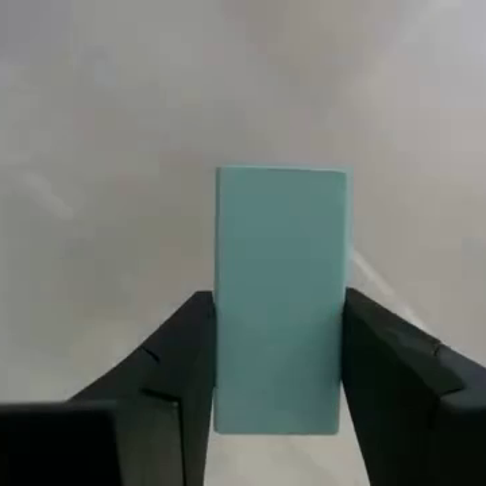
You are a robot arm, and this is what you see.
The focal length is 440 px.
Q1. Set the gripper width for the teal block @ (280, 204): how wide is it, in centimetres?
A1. Approximately 2.7 cm.

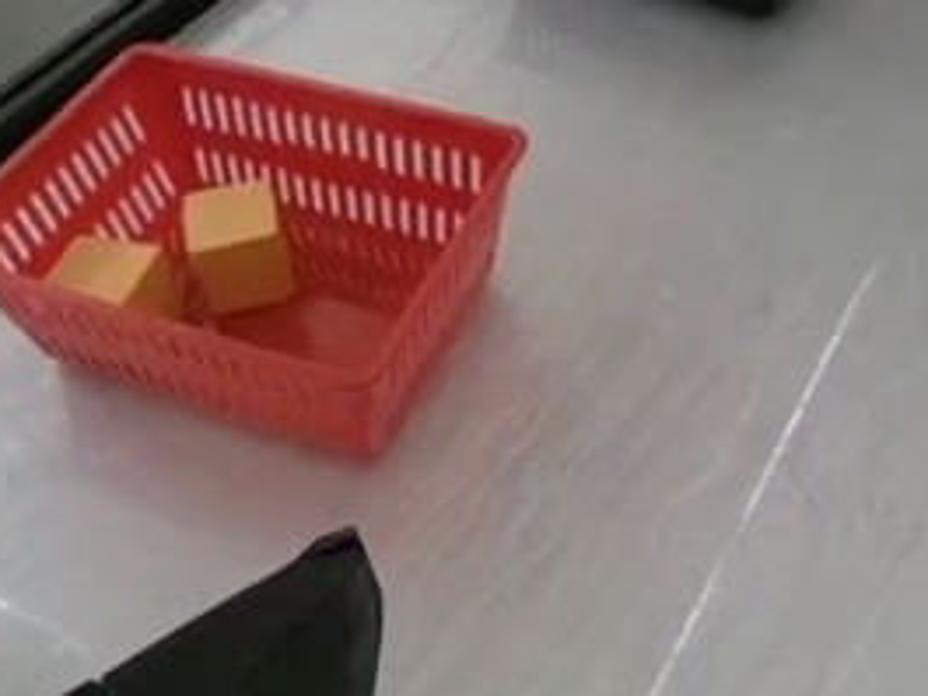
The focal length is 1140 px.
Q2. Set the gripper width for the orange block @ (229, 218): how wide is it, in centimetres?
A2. Approximately 3.1 cm.

